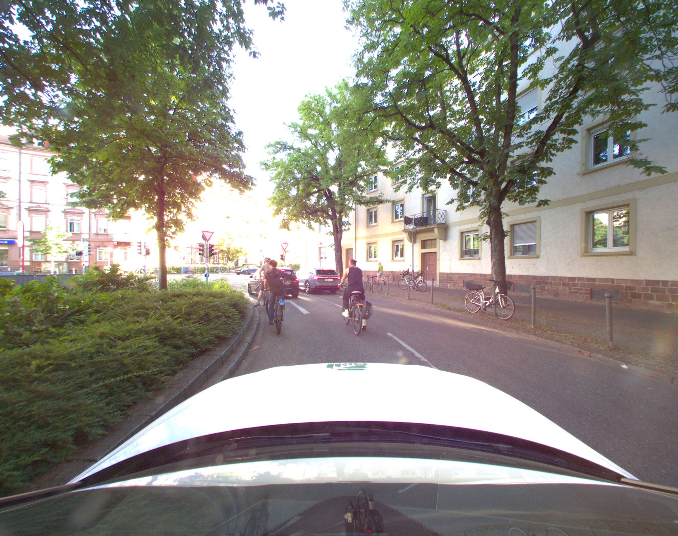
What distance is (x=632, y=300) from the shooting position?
813 cm

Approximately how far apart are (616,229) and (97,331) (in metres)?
14.3

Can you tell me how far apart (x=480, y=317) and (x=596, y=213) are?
21.6 ft

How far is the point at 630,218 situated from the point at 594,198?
135 centimetres

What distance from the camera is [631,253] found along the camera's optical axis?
819cm

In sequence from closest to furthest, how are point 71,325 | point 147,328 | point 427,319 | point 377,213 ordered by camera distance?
1. point 147,328
2. point 71,325
3. point 427,319
4. point 377,213

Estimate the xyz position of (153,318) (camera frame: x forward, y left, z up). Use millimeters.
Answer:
(3861, 2892, -775)

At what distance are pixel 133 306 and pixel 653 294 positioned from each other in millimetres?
13522

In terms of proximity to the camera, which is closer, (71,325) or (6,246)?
(71,325)

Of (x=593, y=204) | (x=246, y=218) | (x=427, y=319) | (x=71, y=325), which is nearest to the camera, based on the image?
(x=71, y=325)

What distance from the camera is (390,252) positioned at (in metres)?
20.5

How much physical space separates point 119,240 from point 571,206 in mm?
47294

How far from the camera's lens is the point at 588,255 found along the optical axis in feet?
30.6

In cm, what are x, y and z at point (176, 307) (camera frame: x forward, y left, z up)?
(475, 314, -77)

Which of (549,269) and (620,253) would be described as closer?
(620,253)

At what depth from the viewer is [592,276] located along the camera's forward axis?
30.3 feet

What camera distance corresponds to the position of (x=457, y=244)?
1532 centimetres

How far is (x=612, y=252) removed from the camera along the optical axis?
863 cm

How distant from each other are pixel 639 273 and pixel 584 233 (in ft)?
6.89

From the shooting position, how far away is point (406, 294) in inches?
523

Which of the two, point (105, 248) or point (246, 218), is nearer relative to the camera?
point (105, 248)

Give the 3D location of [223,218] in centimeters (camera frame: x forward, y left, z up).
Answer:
(5259, 2495, 971)

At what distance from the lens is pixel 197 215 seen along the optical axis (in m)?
10.5
